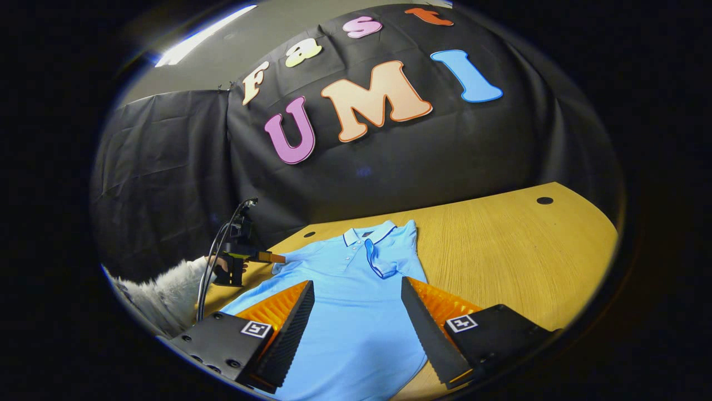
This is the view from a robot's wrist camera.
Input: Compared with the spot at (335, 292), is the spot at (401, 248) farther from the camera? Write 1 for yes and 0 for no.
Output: 1
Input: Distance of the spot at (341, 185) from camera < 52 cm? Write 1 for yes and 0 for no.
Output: 0
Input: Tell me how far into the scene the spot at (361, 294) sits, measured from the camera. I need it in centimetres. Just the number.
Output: 27.9
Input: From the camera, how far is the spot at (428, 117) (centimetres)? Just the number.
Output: 48.6
